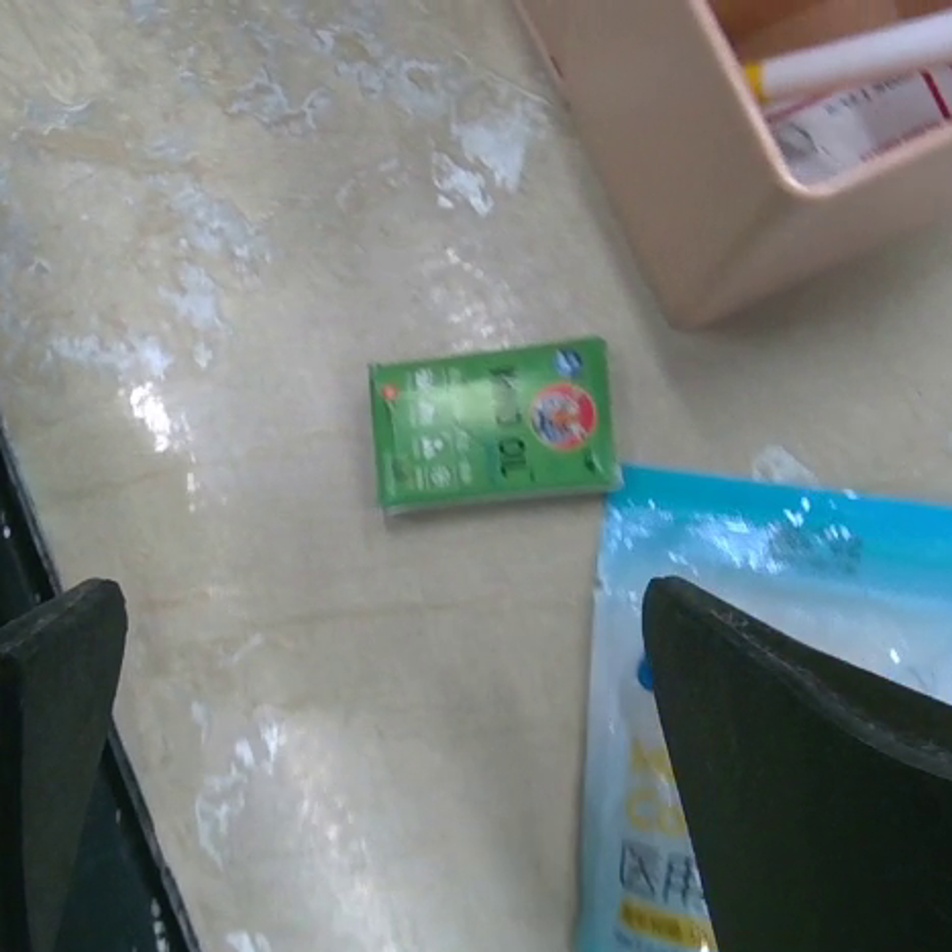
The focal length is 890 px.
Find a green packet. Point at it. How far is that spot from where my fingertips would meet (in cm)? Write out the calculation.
Where the fingertips would meet: at (381, 594), depth ~ 15.0 cm
Green packet: at (494, 425), depth ~ 20.5 cm
Ahead = object depth - fingertip depth = 20.5 - 15.0 = 5.5 cm
Right of the fingertips ~ 2.5 cm
Down from the fingertips ~ -3.3 cm
Total distance = sqrt(ahead**2 + right**2 + down**2) = sqrt(5.5**2 + 2.5**2 + (-3.3)**2) = 6.9 cm
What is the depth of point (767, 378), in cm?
21.6
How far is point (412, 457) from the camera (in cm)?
20.6
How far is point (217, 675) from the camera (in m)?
0.23
